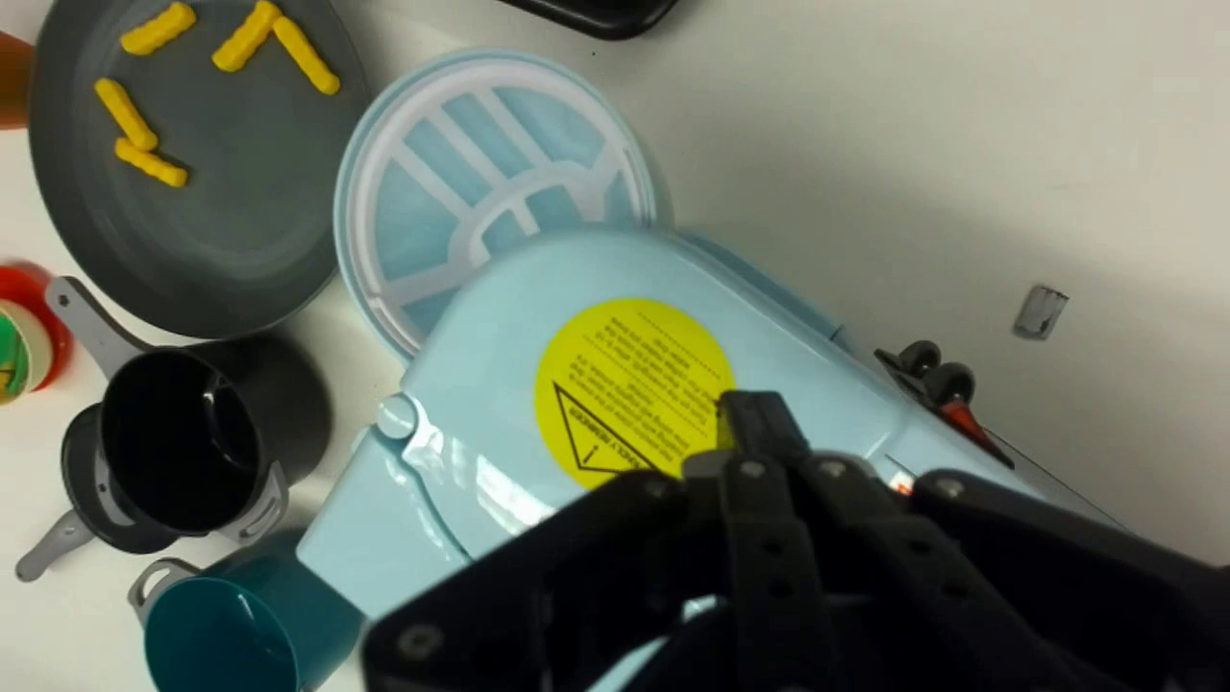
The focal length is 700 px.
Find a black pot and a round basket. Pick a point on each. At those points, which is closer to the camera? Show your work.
Black pot: at (289, 405), depth ≈ 44.6 cm
Round basket: at (500, 120), depth ≈ 25.1 cm
Comparison: 25.1 < 44.6
Answer: round basket
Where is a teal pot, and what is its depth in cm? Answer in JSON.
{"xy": [307, 605], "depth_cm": 45.3}
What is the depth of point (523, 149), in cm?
26.3
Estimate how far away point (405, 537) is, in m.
0.25
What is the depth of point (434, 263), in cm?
27.5
